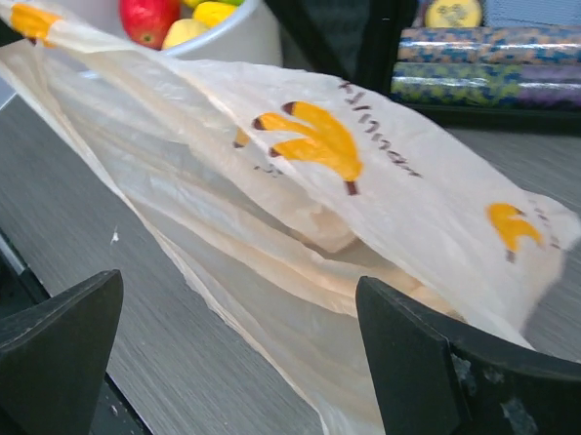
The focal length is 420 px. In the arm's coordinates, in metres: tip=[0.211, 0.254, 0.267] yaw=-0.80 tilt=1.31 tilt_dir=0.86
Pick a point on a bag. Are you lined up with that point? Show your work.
Bag: pixel (182, 132)
Where the gripper would land, going straight down: (323, 366)
Offset right in the image ≈ -0.057 m
Offset up in the image ≈ 0.124 m
Image right, in the arm's axes = (cos(yaw), sin(yaw)) = (cos(-0.80), sin(-0.80)) = (0.697, -0.717)
Image up, in the arm's axes = (-sin(yaw), cos(yaw)) = (0.717, 0.697)
Move = offset right · image right + offset up · image up = -0.057 · (0.697, -0.717) + 0.124 · (0.717, 0.697) = (0.049, 0.127) m
Target = tip + move = (0.211, 0.254) + (0.049, 0.127) = (0.260, 0.381) m
Distance to move = √(0.049² + 0.127²) = 0.136 m
Lined up (within 0.02 m)? 0.136 ≥ 0.02, so no
